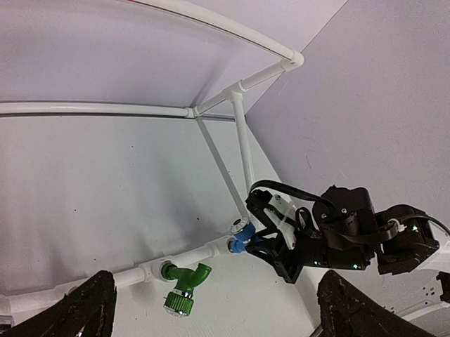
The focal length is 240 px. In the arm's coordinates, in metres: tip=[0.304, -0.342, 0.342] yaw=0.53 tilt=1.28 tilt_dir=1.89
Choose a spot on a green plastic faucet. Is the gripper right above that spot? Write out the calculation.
Green plastic faucet: pixel (178, 303)
Spot straight below the gripper: (99, 318)
Offset right in the image ≈ 0.081 m
Offset up in the image ≈ 0.031 m
Image right, in the arm's axes = (cos(yaw), sin(yaw)) = (cos(0.53), sin(0.53)) = (0.863, 0.506)
Image up, in the arm's axes = (-sin(yaw), cos(yaw)) = (-0.506, 0.863)
Move = offset right · image right + offset up · image up = 0.081 · (0.863, 0.506) + 0.031 · (-0.506, 0.863) = (0.054, 0.068) m
Goal = tip + move = (0.304, -0.342) + (0.054, 0.068) = (0.358, -0.274) m
Length of the move = √(0.054² + 0.068²) = 0.087 m
Lined up (within 0.02 m)? 0.087 ≥ 0.02, so no
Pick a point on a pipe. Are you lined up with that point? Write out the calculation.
Pipe: pixel (202, 17)
Spot straight below the gripper: (99, 318)
Offset right in the image ≈ -0.042 m (measured parallel to the ground, though from here the point appears right of the landing spot)
Offset up in the image ≈ 0.319 m
Image right, in the arm's axes = (cos(yaw), sin(yaw)) = (cos(0.53), sin(0.53)) = (0.863, 0.506)
Image up, in the arm's axes = (-sin(yaw), cos(yaw)) = (-0.506, 0.863)
Move = offset right · image right + offset up · image up = -0.042 · (0.863, 0.506) + 0.319 · (-0.506, 0.863) = (-0.198, 0.254) m
Goal = tip + move = (0.304, -0.342) + (-0.198, 0.254) = (0.106, -0.088) m
Length of the move = √((-0.198)² + 0.254²) = 0.322 m
Lined up (within 0.02 m)? 0.322 ≥ 0.02, so no
